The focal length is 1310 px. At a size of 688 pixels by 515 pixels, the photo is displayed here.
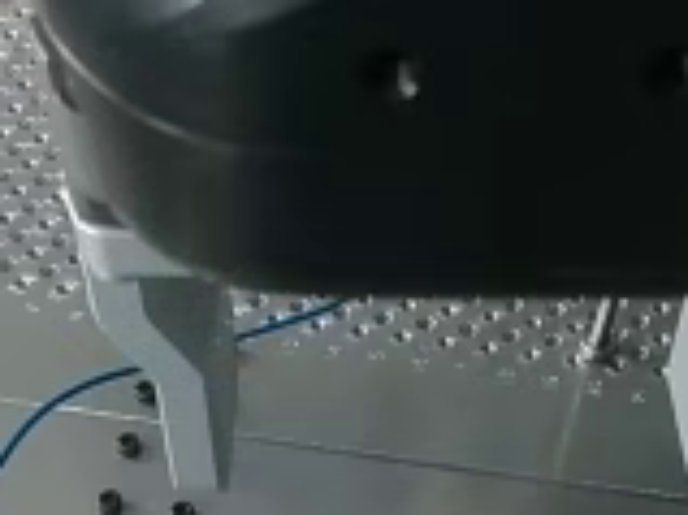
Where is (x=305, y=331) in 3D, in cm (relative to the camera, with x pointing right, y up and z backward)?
(-1.8, -3.4, -60.6)

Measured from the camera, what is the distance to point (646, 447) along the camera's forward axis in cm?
56.7

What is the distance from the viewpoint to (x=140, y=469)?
54.7cm

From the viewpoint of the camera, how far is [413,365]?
594 millimetres

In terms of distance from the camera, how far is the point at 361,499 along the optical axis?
1.774 ft

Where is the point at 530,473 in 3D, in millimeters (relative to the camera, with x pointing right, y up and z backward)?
(80, -92, -554)

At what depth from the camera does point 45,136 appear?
693 millimetres

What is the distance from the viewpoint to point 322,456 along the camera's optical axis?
0.557 metres

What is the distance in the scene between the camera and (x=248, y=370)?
23.20 inches

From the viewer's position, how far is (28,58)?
736mm

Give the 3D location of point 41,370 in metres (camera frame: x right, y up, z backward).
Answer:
(-0.134, -0.050, -0.584)

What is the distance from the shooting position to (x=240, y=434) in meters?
0.562

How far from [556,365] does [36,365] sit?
23.4 centimetres
